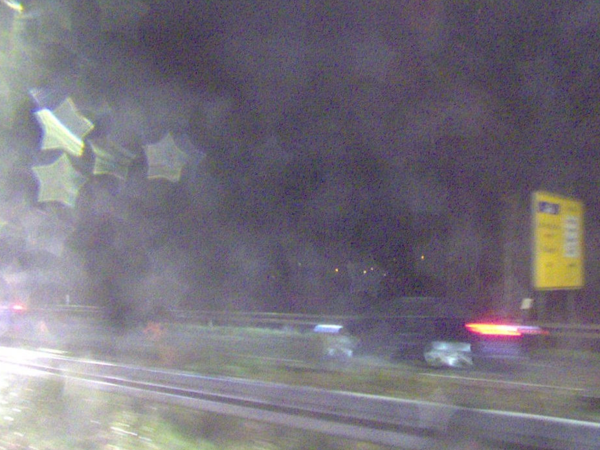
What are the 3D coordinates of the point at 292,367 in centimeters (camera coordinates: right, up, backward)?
(-6, -118, -543)

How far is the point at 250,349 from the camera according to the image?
537 centimetres

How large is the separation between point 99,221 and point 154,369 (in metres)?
62.8

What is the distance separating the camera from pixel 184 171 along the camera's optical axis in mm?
61785

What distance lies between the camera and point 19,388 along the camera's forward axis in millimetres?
7452

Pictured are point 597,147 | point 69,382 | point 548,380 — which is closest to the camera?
point 69,382

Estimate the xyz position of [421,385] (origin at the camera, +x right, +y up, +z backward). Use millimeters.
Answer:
(1843, -2357, -9480)

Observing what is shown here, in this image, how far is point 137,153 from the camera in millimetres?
60733

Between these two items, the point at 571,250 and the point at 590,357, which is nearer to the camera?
the point at 590,357

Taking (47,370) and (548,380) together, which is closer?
(47,370)

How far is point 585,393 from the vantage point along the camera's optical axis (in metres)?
8.59

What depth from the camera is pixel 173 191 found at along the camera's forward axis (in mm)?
65244

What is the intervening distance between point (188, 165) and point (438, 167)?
32892mm

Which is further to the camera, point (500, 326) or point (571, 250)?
point (571, 250)

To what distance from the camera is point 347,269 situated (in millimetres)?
38836

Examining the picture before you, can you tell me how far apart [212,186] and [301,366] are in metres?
54.7

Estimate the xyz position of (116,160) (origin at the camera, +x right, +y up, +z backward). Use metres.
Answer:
(-18.90, 6.43, -70.17)

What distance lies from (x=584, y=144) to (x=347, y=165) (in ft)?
48.9

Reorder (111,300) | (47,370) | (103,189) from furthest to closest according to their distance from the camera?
(103,189)
(111,300)
(47,370)

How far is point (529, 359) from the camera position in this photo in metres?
10.6

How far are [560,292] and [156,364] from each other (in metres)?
12.1

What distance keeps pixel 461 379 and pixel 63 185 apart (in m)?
76.4

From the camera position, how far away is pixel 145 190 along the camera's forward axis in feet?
175
